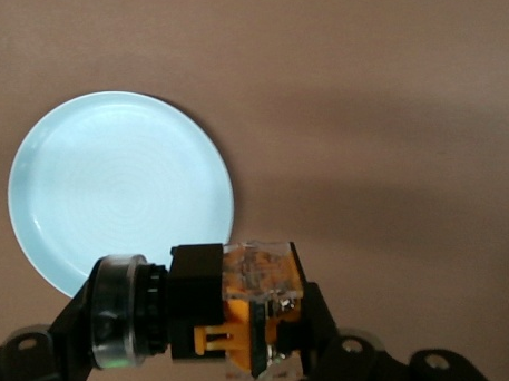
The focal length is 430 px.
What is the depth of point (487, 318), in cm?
36.5
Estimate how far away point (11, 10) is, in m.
0.34
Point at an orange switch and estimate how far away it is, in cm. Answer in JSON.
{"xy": [253, 296], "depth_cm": 12.3}
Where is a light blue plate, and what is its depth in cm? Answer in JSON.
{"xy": [114, 177], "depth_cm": 35.5}
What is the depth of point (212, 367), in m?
0.39
